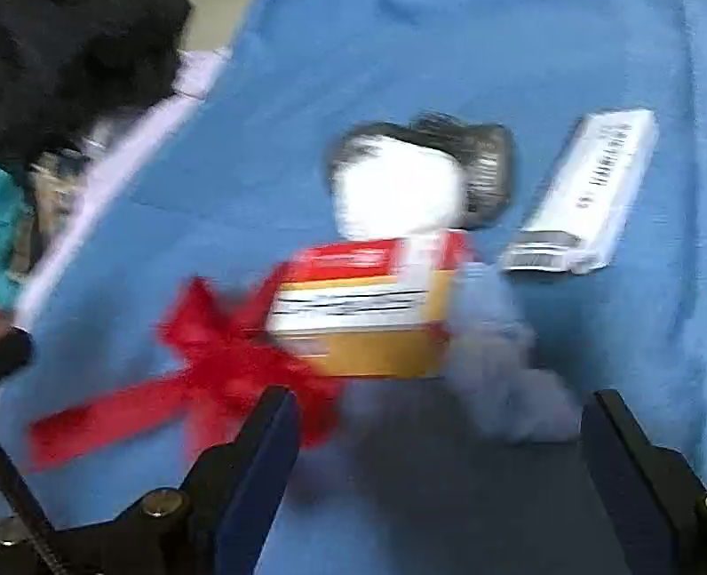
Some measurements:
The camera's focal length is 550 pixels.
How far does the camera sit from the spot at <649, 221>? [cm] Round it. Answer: I'd estimate 23 cm.
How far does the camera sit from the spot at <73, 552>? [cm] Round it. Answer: I'd estimate 7 cm.
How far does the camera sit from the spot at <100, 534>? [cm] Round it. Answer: I'd estimate 8 cm.
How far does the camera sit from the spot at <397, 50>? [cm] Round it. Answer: I'd estimate 47 cm.
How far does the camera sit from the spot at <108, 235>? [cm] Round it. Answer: I'd estimate 47 cm.
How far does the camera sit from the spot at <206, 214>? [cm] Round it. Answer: I'd estimate 41 cm.
